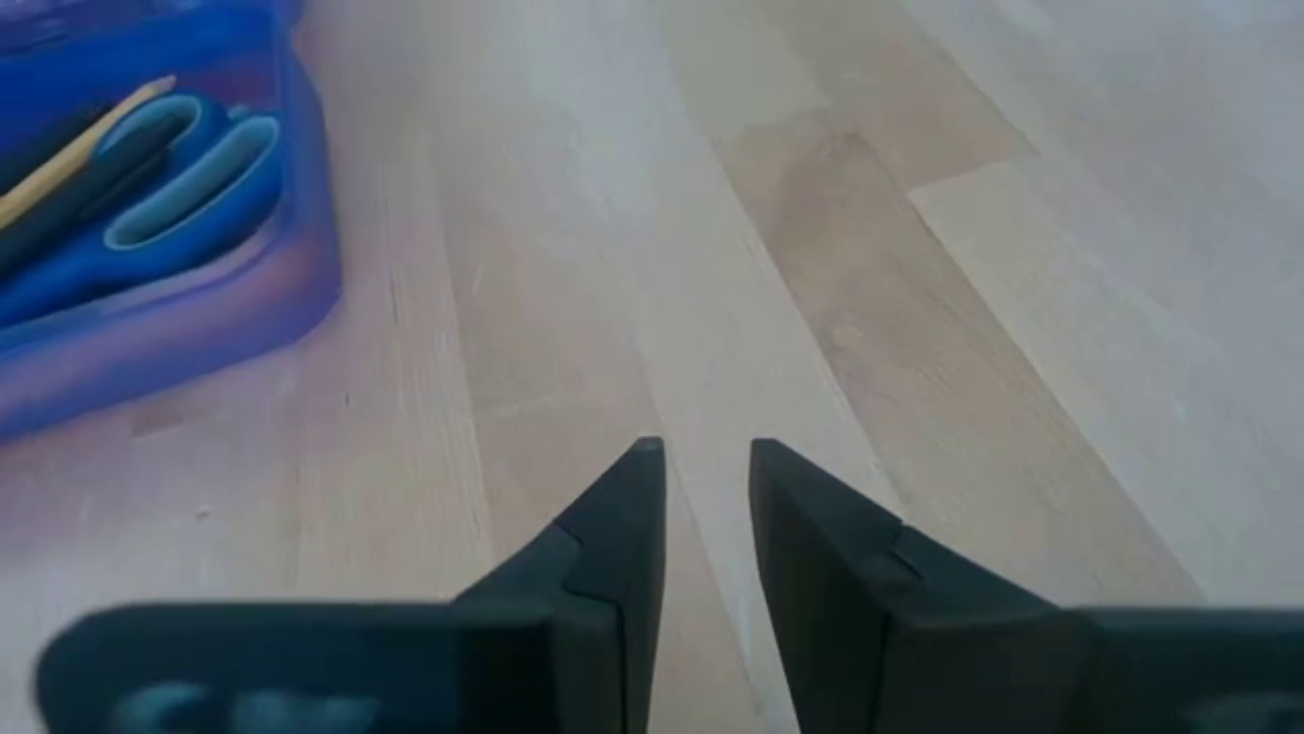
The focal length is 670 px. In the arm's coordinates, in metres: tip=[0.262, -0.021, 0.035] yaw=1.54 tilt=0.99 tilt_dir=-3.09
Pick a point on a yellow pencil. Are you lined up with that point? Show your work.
Yellow pencil: at (62, 166)
Spot straight below the gripper: (725, 578)
Offset right in the picture ≈ -0.197 m
Offset up in the picture ≈ 0.120 m
Picture right, in the arm's axes = (cos(yaw), sin(yaw)) = (cos(1.54), sin(1.54)) = (0.031, 1.000)
Picture up, in the arm's axes = (-sin(yaw), cos(yaw)) = (-1.000, 0.031)
Move = offset right · picture right + offset up · picture up = -0.197 · (0.031, 1.000) + 0.120 · (-1.000, 0.031) = (-0.126, -0.193) m
New position = tip + move = (0.262, -0.021) + (-0.126, -0.193) = (0.136, -0.214) m
Distance to move = √((-0.126)² + (-0.193)²) = 0.230 m
Lined up (within 0.02 m)? 0.230 ≥ 0.02, so no
